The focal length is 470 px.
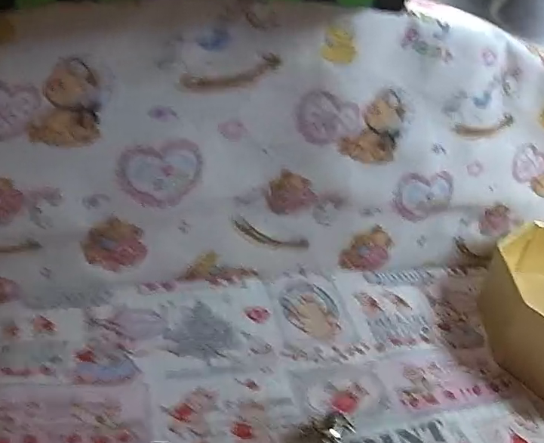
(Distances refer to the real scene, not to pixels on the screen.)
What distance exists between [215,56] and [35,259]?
0.121 m

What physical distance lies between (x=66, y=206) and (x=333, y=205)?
0.124 metres

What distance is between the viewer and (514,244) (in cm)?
24.8

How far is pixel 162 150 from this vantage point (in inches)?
7.43

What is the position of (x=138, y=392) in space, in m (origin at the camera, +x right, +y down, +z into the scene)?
(-0.053, 0.065, 0.168)

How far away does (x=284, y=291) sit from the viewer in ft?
0.753

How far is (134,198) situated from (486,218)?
0.643 feet

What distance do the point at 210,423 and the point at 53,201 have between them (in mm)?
115

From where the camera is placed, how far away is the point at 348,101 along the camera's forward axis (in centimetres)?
19.7

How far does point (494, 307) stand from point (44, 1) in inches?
9.54

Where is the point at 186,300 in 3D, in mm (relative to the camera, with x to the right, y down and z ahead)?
(-41, 37, 215)

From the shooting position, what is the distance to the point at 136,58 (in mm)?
164

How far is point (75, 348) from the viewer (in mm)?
181

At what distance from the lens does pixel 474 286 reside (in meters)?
0.260

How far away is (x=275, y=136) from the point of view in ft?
0.653

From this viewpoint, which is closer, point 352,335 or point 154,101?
point 154,101

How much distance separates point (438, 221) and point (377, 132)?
0.073 m

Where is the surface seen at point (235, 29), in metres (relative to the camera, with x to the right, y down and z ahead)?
(-0.014, -0.075, 0.168)

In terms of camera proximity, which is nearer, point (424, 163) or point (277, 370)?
point (277, 370)

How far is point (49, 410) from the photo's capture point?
0.152 meters

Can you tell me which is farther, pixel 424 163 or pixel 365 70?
pixel 424 163
